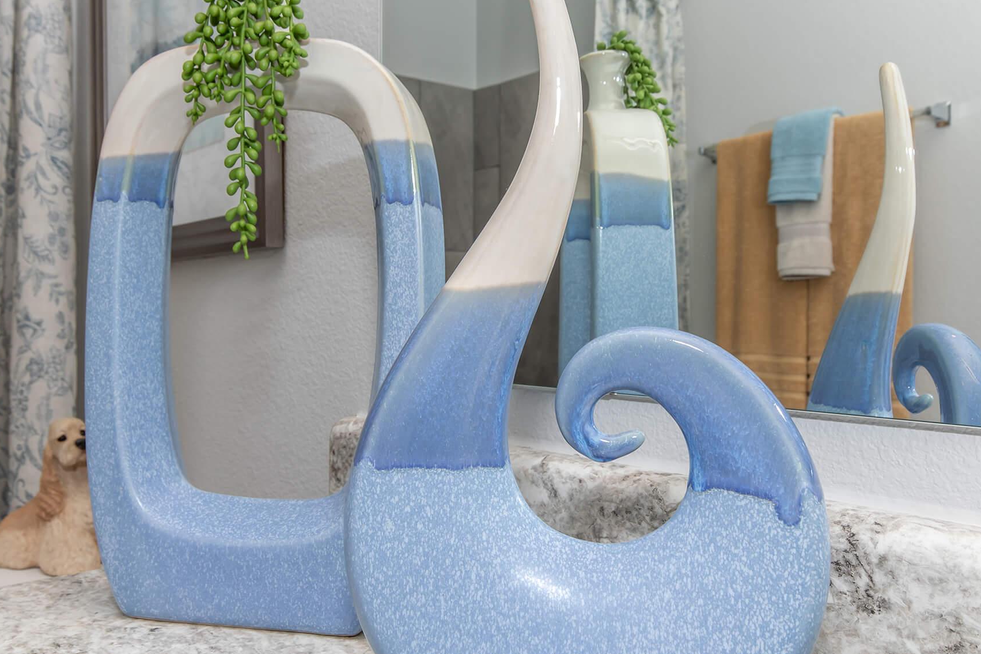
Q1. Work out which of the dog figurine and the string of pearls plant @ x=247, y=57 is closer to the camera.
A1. The string of pearls plant.

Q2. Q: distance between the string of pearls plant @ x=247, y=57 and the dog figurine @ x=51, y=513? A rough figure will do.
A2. 17 inches.

